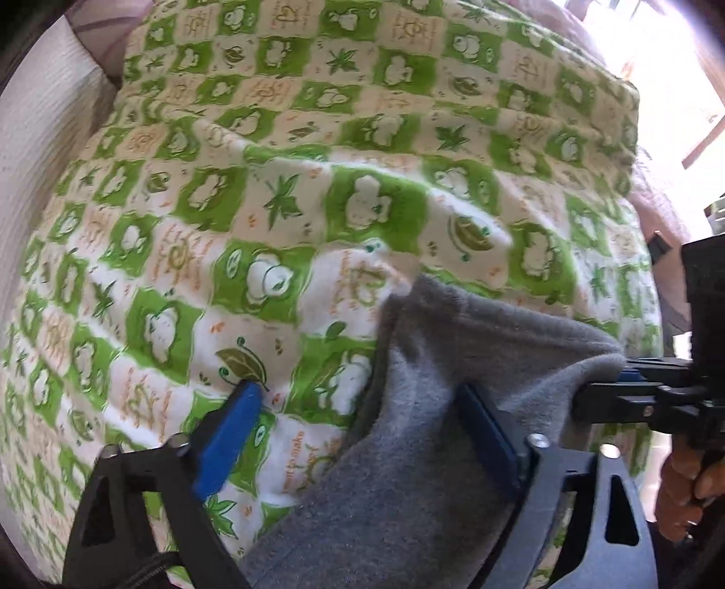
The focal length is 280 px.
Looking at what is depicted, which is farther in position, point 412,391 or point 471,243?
point 471,243

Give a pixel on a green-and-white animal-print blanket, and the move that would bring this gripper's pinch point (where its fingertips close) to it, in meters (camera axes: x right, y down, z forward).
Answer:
(317, 204), offset (-0.018, -0.079, -0.014)

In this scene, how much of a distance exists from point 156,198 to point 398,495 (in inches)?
7.67

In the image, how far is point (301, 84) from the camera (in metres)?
0.157

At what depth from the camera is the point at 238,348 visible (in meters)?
0.109

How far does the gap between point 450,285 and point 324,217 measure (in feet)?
0.200

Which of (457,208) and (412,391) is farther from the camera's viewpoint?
(457,208)

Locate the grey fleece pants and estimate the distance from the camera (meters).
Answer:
[443,435], 0.095 meters

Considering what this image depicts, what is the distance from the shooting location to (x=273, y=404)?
0.104 metres

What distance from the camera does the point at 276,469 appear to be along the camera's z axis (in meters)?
0.096

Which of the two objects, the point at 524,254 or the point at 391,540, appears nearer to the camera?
the point at 391,540

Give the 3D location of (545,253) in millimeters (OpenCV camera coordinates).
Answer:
(99, -28, 124)

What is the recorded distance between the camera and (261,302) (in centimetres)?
11.4

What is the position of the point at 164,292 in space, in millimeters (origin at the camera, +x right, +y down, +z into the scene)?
(-95, -7, 112)

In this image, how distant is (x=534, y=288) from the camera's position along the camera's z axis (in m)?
0.123

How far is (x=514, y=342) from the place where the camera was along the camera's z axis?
0.103 meters

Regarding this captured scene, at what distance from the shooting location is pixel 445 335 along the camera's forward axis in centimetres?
10.6

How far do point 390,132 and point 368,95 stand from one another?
48mm

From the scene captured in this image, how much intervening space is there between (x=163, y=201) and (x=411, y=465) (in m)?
0.183
